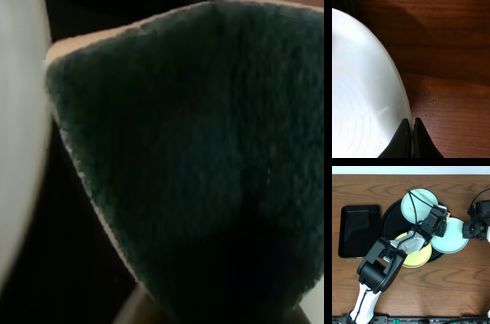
Along the viewing direction, how far away is the sponge at (238, 146)?
a. 3 inches b. 5 inches
a

What's the distance from my viewpoint to the spot at (297, 203)?
a. 4 inches b. 3 inches
b

Estimate the distance that separates the spot at (72, 244) and the sponge at (238, 146).
a. 1 inch b. 4 inches c. 2 inches d. 3 inches
d

Need depth of the spot at (153, 131) from the camera.
a. 3 inches b. 5 inches
a

I'd like the distance from the camera to the spot at (266, 159).
a. 6 inches b. 3 inches
b

